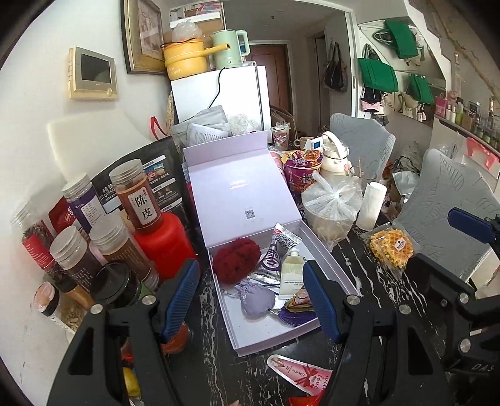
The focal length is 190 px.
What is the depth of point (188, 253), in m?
0.348
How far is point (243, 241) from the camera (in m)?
0.383
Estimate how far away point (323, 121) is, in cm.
268.6
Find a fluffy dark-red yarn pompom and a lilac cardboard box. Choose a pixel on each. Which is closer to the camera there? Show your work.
Fluffy dark-red yarn pompom: at (237, 259), depth ≈ 36.2 cm
Lilac cardboard box: at (240, 189), depth ≈ 44.8 cm
Depths: 36.2 < 44.8
Closer to the camera: fluffy dark-red yarn pompom
